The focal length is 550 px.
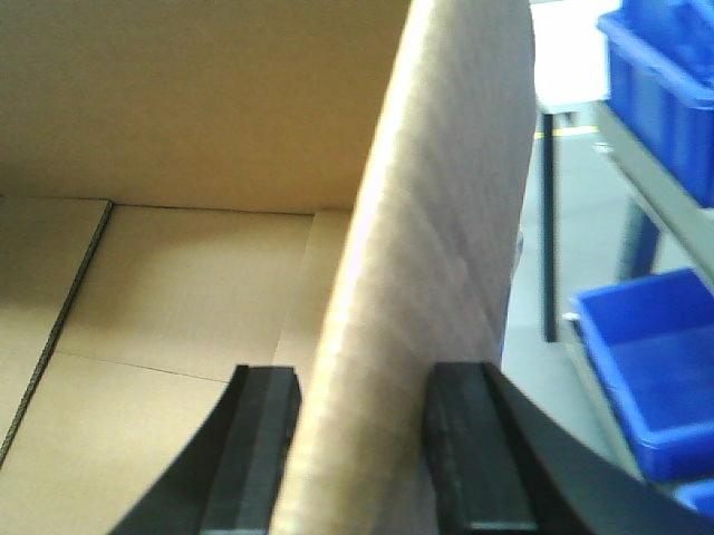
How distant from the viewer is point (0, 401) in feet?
1.166

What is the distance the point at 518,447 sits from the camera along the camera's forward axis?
8.1cm

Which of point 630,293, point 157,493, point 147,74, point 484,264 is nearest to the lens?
point 157,493

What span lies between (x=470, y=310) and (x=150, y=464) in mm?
257

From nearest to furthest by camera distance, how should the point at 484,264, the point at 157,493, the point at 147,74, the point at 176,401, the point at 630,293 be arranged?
the point at 157,493 < the point at 484,264 < the point at 147,74 < the point at 176,401 < the point at 630,293

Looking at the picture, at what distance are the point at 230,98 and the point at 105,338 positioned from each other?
0.657ft

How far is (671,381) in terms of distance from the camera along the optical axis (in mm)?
1064

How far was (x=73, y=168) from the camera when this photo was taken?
1.204 ft

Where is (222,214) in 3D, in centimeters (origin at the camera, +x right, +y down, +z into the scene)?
(-9.5, -2.5, 39.3)

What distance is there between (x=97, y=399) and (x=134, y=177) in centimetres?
14.4

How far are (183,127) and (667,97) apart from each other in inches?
25.55

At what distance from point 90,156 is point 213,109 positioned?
119 millimetres

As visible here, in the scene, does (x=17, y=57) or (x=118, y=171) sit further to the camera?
(x=118, y=171)

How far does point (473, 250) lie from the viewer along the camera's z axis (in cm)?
13.5

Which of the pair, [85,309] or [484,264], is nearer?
[484,264]

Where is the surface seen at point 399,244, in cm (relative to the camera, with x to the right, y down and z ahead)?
(0.7, -0.1, 9.0)

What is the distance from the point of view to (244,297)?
35.5 centimetres

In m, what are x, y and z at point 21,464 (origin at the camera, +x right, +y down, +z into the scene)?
(-0.204, 0.131, 0.338)

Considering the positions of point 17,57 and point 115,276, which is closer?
point 17,57

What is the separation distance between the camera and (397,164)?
0.305 feet

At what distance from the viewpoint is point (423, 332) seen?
9.9cm

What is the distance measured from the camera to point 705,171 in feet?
2.192
